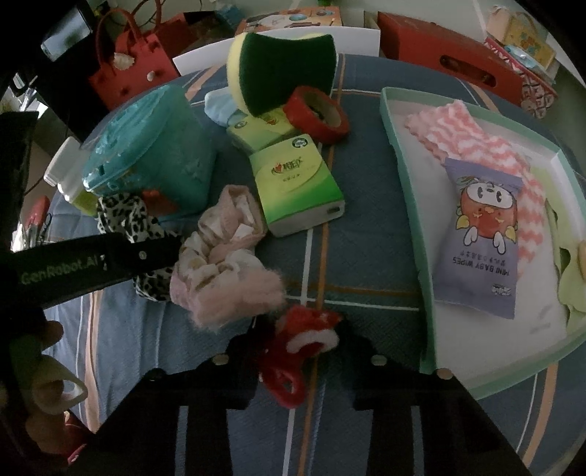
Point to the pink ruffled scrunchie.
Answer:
(220, 256)

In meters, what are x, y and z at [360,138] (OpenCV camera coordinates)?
(0.054, -0.101, 0.165)

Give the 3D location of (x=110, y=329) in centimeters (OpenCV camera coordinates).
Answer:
(-16.6, 6.4, 14.3)

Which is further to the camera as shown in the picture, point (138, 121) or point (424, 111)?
point (424, 111)

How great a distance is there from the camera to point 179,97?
0.11m

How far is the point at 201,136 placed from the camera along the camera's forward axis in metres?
0.15

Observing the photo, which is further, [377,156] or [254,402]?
[377,156]

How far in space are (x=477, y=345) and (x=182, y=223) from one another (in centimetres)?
23.4

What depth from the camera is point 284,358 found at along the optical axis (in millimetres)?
99

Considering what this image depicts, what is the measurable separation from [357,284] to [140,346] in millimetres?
166

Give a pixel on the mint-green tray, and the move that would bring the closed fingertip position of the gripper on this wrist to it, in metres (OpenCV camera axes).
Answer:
(410, 176), offset (0.067, -0.086, -0.012)

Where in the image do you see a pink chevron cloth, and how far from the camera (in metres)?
[475, 147], 0.119 metres

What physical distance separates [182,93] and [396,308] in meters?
0.20

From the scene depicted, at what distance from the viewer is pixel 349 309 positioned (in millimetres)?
126

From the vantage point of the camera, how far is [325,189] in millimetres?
128

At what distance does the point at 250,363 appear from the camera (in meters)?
0.09

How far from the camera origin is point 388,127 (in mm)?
147

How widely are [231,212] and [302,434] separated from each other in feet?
0.48

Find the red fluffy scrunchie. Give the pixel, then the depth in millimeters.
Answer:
(300,341), 98 millimeters

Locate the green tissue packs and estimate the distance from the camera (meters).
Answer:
(296, 187), 0.131 meters

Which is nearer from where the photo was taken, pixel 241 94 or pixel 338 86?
pixel 241 94

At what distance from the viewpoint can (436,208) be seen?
136 millimetres
